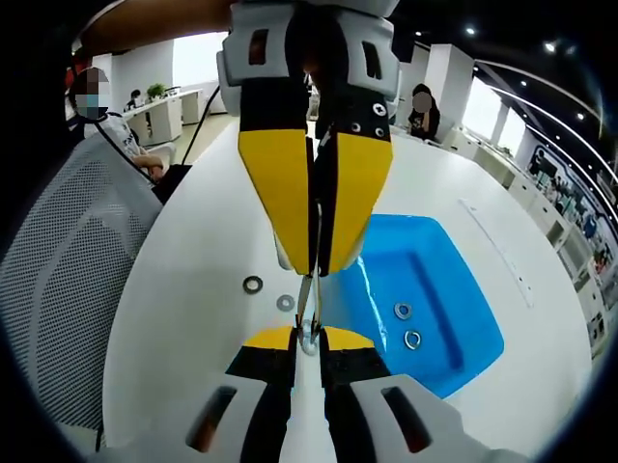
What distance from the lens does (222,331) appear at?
143 millimetres

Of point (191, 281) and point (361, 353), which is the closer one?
point (361, 353)

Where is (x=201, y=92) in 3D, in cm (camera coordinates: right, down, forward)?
(-211.3, -275.5, 276.6)

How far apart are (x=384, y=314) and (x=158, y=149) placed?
1.13 meters

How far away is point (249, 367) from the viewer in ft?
0.22

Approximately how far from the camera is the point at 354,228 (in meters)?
0.07

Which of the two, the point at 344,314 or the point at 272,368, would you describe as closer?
the point at 272,368

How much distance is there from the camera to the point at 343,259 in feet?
0.23

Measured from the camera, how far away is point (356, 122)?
0.206 ft

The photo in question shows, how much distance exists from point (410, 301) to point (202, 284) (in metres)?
0.21

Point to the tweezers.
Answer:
(303, 295)

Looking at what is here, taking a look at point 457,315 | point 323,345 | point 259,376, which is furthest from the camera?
point 457,315

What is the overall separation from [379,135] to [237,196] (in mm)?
249

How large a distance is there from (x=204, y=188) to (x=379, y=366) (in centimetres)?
31.6

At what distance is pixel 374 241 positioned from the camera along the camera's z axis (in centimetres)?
20.7

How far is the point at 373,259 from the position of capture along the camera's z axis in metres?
0.22

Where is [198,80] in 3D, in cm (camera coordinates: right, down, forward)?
(-234.7, -322.2, 281.9)

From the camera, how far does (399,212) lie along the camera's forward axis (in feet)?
0.97
